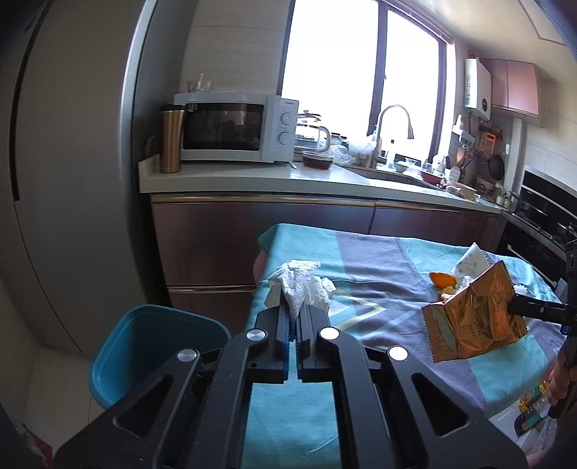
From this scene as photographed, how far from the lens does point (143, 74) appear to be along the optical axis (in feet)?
1.259

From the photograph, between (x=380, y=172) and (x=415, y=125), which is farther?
(x=415, y=125)

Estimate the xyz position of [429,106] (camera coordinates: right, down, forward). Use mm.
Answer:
(1166, -1060, 1356)

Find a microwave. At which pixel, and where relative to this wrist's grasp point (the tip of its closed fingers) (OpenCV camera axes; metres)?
(234,126), offset (-0.185, -0.397, 0.541)

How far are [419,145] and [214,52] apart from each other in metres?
1.615

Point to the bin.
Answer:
[144, 346]

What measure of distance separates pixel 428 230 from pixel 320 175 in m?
0.579

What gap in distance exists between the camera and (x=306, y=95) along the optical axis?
1.127 metres

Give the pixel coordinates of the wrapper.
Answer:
(472, 324)

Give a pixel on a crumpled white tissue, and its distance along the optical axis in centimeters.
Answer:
(299, 288), 11.2 centimeters

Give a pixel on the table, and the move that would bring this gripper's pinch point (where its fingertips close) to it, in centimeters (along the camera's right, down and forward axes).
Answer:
(379, 267), offset (16.9, 2.8, 26.4)

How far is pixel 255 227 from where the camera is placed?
65.0 cm

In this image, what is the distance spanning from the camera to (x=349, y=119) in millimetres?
1253

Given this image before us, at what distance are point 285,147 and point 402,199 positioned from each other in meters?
0.479

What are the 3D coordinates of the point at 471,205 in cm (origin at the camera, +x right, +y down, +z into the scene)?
(100.7, -15.8, 92.3)

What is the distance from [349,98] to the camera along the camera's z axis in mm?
1189

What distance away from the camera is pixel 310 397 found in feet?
0.551

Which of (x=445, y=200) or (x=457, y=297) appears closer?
(x=457, y=297)

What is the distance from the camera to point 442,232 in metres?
0.914

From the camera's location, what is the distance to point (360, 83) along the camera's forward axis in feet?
3.769

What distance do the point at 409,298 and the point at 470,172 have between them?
6.578 feet

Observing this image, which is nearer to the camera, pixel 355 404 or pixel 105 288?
pixel 355 404
